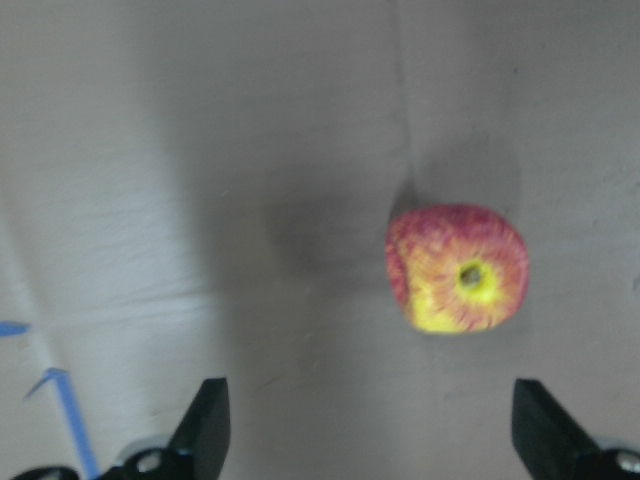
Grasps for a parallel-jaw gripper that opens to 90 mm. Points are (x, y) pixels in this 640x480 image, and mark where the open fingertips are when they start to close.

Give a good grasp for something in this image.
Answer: [[397, 323], [510, 209]]

